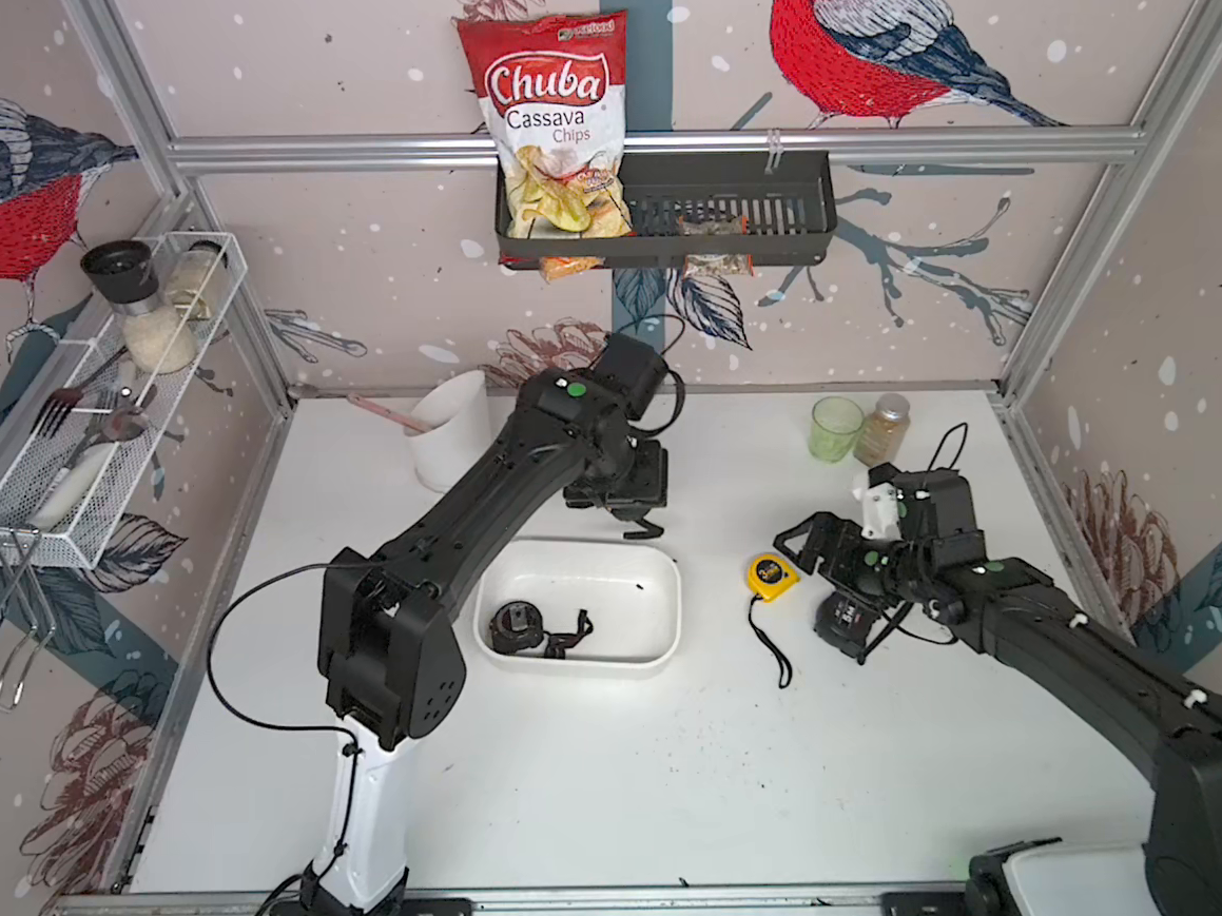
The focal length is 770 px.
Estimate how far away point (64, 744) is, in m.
0.79
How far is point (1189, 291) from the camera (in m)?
0.88
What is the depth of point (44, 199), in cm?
78.5
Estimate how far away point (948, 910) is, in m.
0.75
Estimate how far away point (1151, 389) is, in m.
0.95
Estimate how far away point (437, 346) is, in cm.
122.6
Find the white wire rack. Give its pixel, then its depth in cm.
(59, 485), 70.3 cm
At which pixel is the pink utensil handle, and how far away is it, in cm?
(420, 425), 107.6 cm
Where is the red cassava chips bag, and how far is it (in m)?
(555, 81), 0.829 m
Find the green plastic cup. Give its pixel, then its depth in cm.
(836, 421), 115.0 cm
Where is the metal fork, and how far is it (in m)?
(62, 402), 0.720 m
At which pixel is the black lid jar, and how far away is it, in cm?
(157, 340), 79.2 cm
